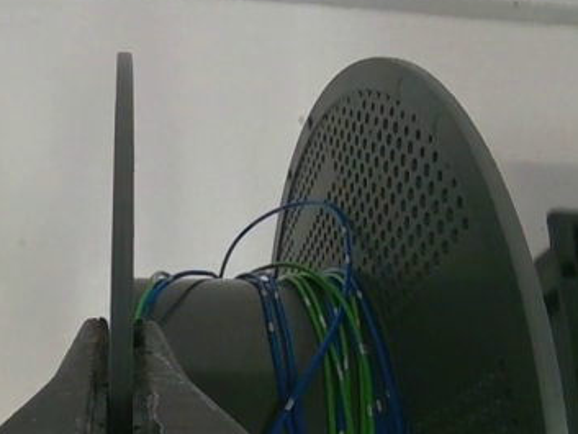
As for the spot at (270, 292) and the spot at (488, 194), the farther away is the spot at (270, 292).
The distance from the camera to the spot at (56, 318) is 41 cm.
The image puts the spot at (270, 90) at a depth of 51 cm.
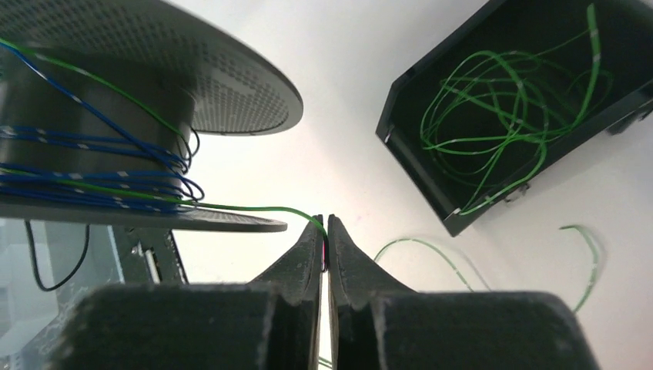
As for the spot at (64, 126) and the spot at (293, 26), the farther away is the spot at (293, 26).
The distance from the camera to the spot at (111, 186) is 14 cm.
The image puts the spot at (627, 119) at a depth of 21 cm.
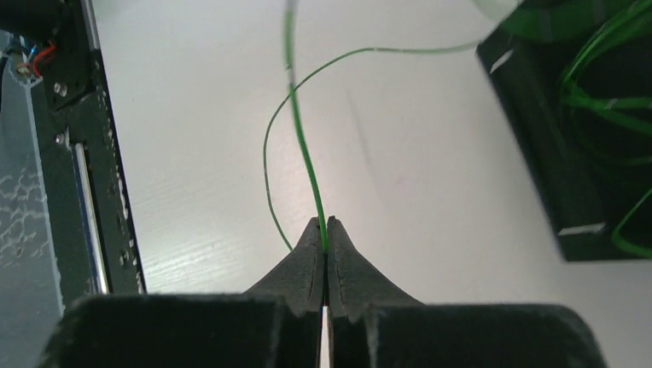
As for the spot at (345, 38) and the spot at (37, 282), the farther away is the spot at (37, 282).
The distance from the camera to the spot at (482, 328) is 3 cm.
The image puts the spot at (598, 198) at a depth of 16 cm.
